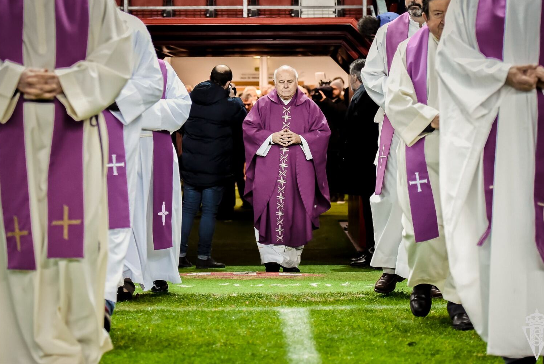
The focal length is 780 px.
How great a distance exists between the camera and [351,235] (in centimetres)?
1063

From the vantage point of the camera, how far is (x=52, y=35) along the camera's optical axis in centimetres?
327

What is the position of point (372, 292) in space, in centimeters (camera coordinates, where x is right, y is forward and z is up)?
(75, 575, -82)

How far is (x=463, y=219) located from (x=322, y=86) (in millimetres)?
8053

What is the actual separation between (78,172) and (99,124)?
0.82 ft

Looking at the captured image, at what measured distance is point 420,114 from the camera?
14.5 ft

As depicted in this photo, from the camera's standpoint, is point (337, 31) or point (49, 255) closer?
point (49, 255)

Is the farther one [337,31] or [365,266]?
[337,31]

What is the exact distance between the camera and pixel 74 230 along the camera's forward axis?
127 inches

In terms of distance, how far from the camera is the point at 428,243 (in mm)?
4533

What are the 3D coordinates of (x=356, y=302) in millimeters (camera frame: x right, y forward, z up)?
(570, 5245, -813)

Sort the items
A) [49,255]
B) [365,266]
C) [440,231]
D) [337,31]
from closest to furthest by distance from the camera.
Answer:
[49,255]
[440,231]
[365,266]
[337,31]

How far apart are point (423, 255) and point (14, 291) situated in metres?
2.36

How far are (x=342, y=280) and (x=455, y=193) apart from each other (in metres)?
3.49

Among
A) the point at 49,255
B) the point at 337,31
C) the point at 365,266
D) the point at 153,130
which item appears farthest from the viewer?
the point at 337,31

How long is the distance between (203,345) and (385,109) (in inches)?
69.3

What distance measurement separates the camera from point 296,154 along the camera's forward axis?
8.01 meters

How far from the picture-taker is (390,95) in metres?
4.60

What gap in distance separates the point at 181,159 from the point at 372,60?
313 cm

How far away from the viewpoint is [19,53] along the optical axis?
3.26 m

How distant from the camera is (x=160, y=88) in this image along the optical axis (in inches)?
192

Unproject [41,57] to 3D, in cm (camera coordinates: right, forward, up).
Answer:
(-97, 328, 52)

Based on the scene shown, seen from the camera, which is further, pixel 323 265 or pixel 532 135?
pixel 323 265
